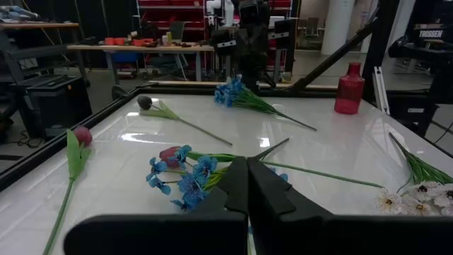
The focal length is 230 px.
Operator: Tell me the x, y and z of the blue blossom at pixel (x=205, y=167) as seen from the camera, in centimetres, with x right, y up, z backward.
Robot: [-2.7, -4.6, -27.6]
Operator: Report the vector from the camera to the blue flower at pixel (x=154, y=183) as three numbers in centimetres, with axes x right, y up, z backward.
Robot: [-10.0, -7.3, -31.1]
